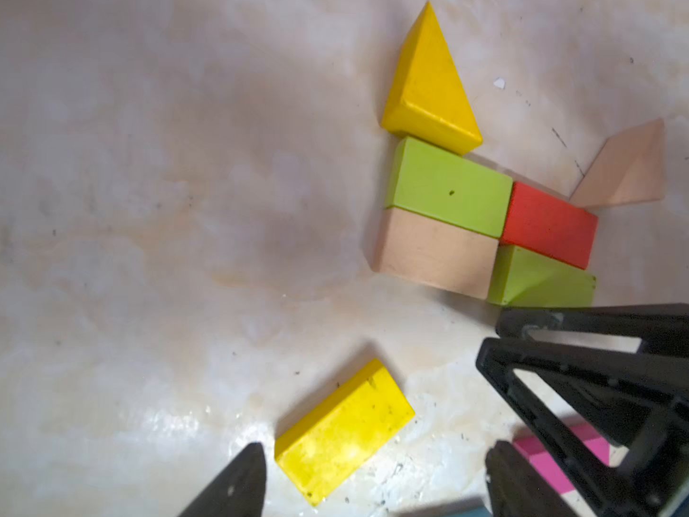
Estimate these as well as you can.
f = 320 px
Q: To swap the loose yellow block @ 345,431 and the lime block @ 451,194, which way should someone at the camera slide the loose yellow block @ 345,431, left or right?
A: right
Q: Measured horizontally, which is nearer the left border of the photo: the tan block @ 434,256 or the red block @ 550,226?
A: the tan block
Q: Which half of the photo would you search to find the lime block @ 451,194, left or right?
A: right
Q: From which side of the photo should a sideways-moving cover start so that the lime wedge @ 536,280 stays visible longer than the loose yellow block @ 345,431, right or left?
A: left
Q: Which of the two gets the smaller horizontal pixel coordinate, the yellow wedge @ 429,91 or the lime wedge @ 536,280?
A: the yellow wedge
